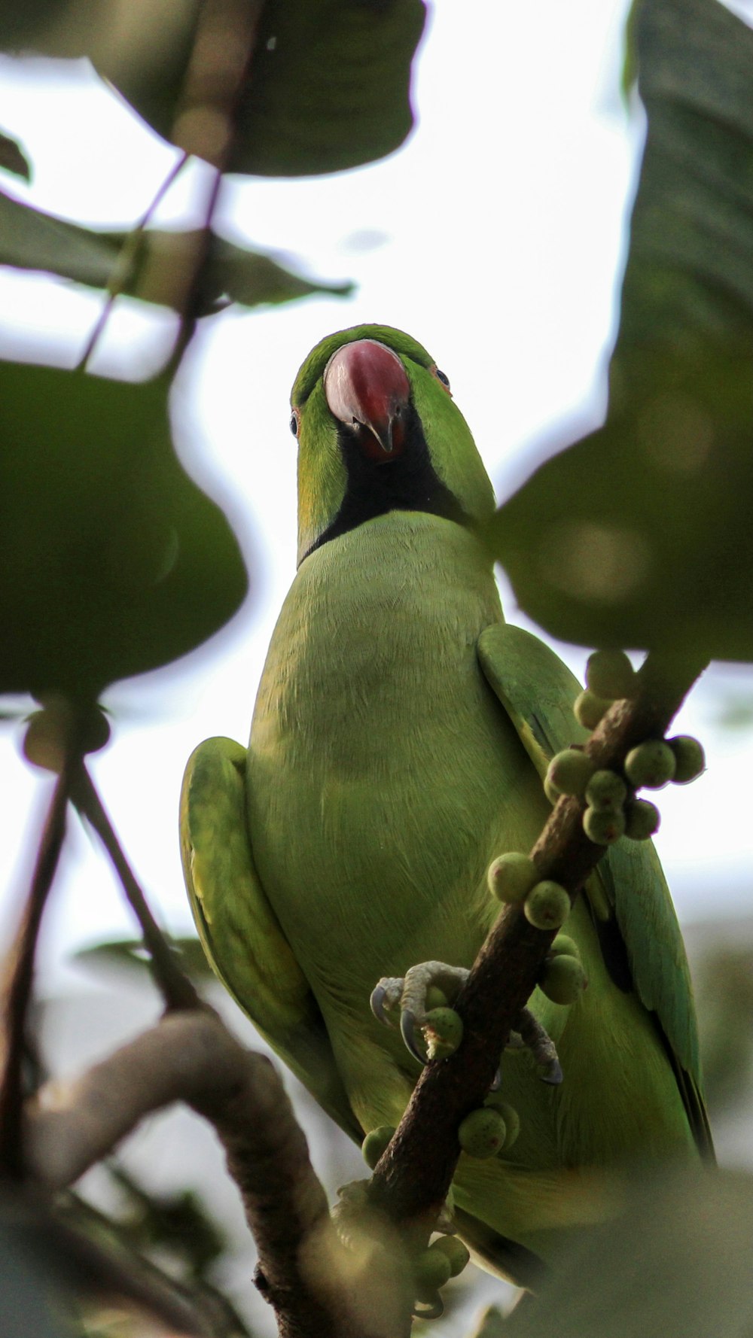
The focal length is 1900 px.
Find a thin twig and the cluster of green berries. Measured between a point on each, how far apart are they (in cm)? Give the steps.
Thin twig: pixel (510, 968), depth ≈ 39.5 cm
Cluster of green berries: pixel (637, 767), depth ≈ 35.7 cm
Offset across the image ≈ 4.8 cm
Depth offset = 39.5 − 35.7 = 3.8 cm
Straight-line distance = √(offset across the image² + depth offset²) = √(4.8² + 3.8²) = 6.1 cm
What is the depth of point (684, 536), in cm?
24.8
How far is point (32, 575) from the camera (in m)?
0.255
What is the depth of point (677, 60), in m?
0.326
